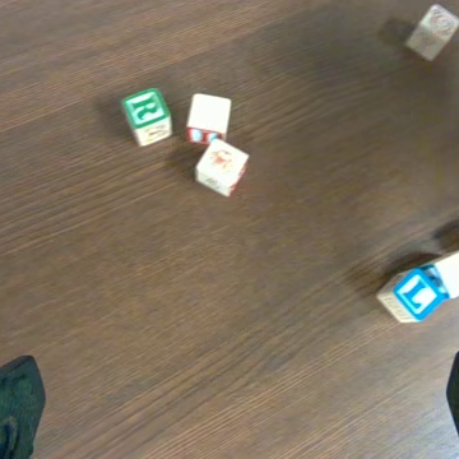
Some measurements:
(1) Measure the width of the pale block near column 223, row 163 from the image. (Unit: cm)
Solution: 3.4 cm
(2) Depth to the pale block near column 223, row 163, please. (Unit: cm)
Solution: 32.4 cm
